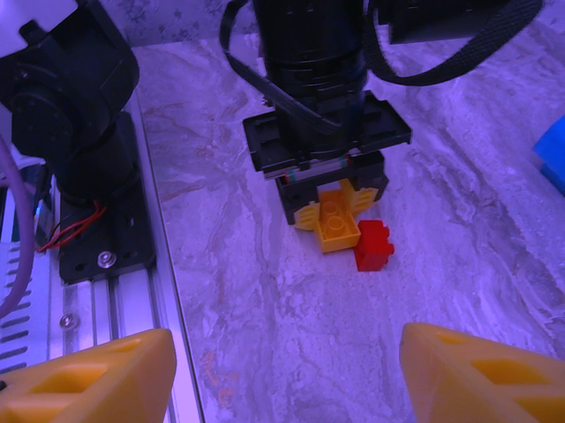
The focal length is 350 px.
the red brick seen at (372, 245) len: 4.2 cm.
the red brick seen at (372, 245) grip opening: 2.9 cm.
